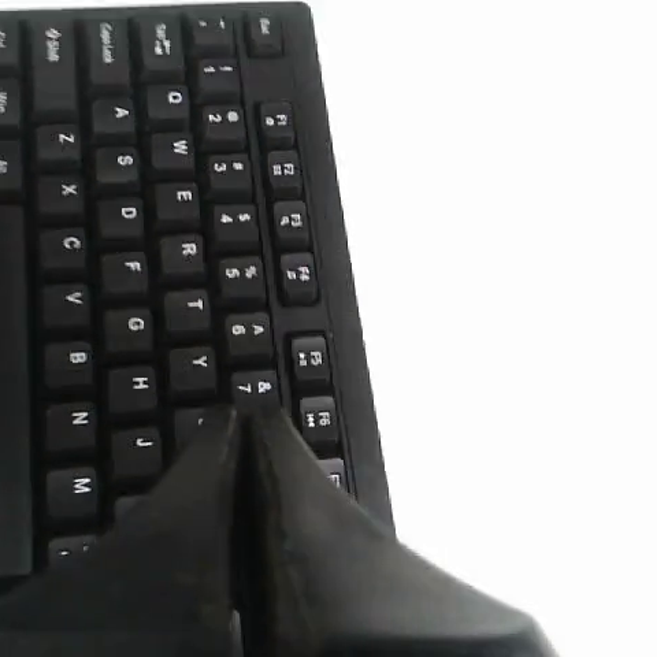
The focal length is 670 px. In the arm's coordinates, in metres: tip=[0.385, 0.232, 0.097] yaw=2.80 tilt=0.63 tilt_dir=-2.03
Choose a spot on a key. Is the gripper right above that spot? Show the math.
Key: at (137, 452)
Going straight down, the gripper lands at: (205, 487)
Gap right in the image ≈ -0.022 m
Gap up in the image ≈ 0.010 m
Image right, in the arm's axes = (cos(yaw), sin(yaw)) = (cos(2.80), sin(2.80)) = (-0.942, 0.335)
Image up, in the arm's axes = (-sin(yaw), cos(yaw)) = (-0.335, -0.942)
Move = gap right × image right + gap up × image up = -0.022 × (-0.942, 0.335) + 0.010 × (-0.335, -0.942) = (0.017, -0.017) m
New position = tip + move = (0.385, 0.232) + (0.017, -0.017) = (0.402, 0.215) m
Length of the move = √(0.017² + (-0.017)²) = 0.024 m
Lined up (within 0.02 m)? 0.024 ≥ 0.02, so no
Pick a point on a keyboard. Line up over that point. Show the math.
Keyboard: at (132, 259)
Going straight down, the gripper lands at: (205, 487)
Gap right in the image ≈ -0.027 m
Gap up in the image ≈ 0.072 m
Image right, in the arm's axes = (cos(yaw), sin(yaw)) = (cos(2.80), sin(2.80)) = (-0.942, 0.335)
Image up, in the arm's axes = (-sin(yaw), cos(yaw)) = (-0.335, -0.942)
Move = gap right × image right + gap up × image up = -0.027 × (-0.942, 0.335) + 0.072 × (-0.335, -0.942) = (0.001, -0.077) m
New position = tip + move = (0.385, 0.232) + (0.001, -0.077) = (0.386, 0.155) m
Length of the move = √(0.001² + (-0.077)²) = 0.077 m
Lined up before the move (within 0.02 m)? 0.077 ≥ 0.02, so no
